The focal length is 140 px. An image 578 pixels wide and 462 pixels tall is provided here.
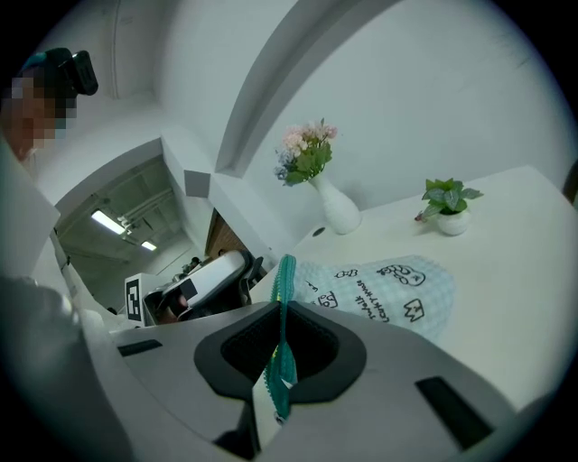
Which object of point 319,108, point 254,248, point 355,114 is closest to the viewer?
point 355,114

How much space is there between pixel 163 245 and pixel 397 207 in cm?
562.5

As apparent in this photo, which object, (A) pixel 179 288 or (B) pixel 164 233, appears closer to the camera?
(A) pixel 179 288

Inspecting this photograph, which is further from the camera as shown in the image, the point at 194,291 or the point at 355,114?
the point at 355,114

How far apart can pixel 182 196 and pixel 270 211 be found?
6.382ft

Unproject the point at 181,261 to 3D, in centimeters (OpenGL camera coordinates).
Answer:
(-351.5, -93.1, -394.3)

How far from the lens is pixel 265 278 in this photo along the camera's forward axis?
544mm

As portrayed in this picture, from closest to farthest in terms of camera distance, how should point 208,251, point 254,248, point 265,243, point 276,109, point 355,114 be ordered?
point 355,114 → point 276,109 → point 265,243 → point 254,248 → point 208,251

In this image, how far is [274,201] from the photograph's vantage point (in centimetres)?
92.0

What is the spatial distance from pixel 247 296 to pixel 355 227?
35.4 centimetres

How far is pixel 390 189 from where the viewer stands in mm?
458

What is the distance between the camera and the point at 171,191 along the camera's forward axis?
7.557 feet

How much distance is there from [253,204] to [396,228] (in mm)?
891

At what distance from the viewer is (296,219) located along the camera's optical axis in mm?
895

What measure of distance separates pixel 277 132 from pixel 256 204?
52.1 centimetres

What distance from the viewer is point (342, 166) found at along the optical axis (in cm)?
52.9

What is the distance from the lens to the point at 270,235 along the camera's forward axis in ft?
3.266

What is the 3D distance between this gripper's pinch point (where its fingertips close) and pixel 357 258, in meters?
0.242

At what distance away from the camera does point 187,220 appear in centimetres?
286.9

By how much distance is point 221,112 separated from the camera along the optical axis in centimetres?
52.2

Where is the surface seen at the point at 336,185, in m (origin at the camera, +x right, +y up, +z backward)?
(0.242, 0.228, -0.600)

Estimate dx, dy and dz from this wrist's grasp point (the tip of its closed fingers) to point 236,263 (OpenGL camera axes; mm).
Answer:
(-43, 23, -28)

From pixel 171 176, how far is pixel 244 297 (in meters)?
2.790

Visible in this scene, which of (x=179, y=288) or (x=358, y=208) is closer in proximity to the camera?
(x=179, y=288)

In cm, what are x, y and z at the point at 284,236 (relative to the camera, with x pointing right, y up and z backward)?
(0.0, -2.4, -104.1)

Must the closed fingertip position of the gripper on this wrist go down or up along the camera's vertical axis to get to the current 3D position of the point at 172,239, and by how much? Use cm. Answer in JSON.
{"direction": "down", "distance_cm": 14.6}

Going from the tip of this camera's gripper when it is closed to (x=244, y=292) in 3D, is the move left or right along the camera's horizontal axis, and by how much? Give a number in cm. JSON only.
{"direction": "left", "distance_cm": 4.6}
